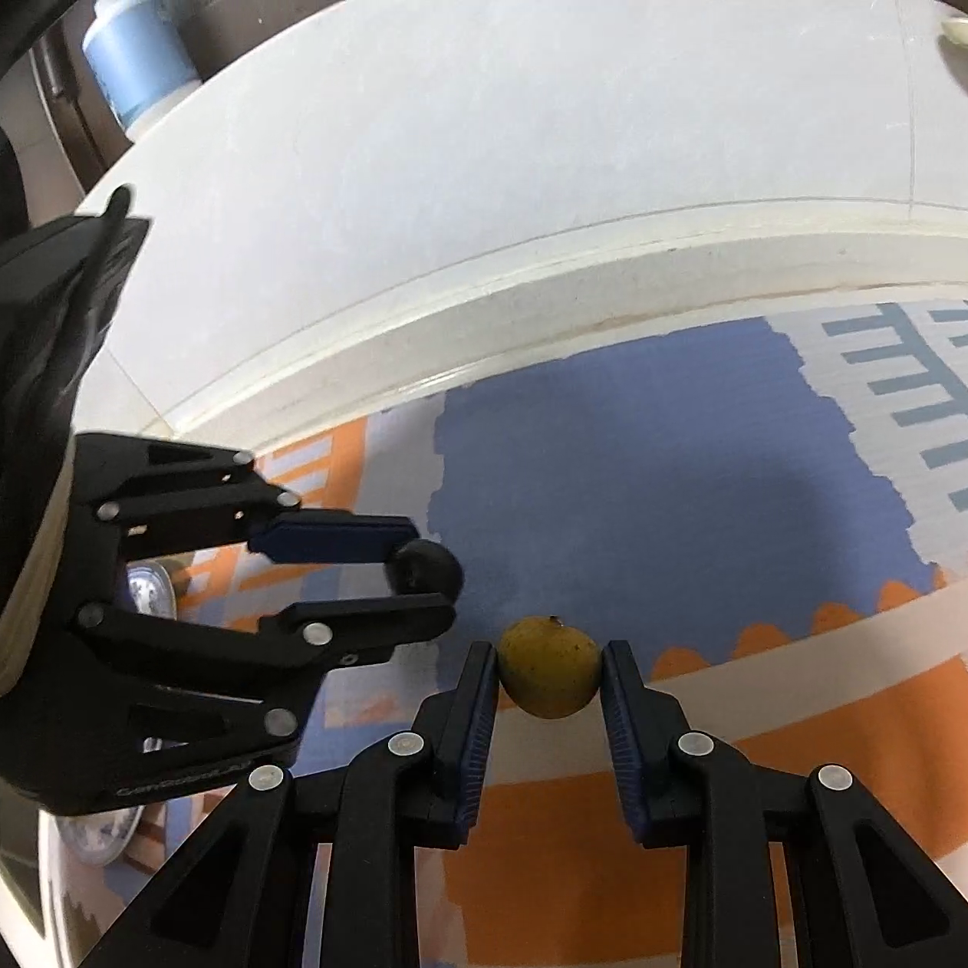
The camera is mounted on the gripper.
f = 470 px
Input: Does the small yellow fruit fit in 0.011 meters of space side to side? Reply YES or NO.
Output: NO.
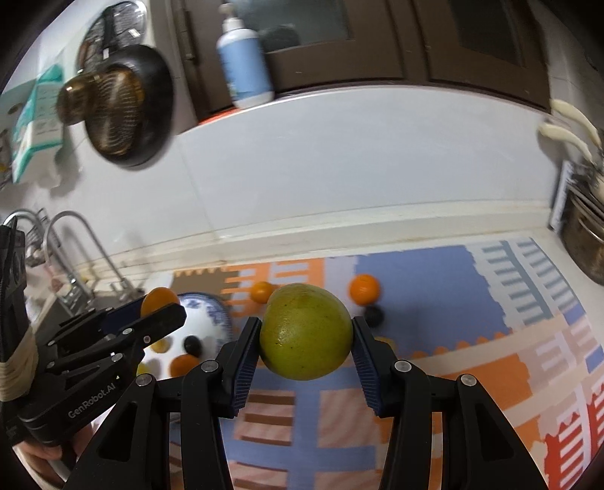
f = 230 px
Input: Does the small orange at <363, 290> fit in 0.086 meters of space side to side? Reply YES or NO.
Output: YES.
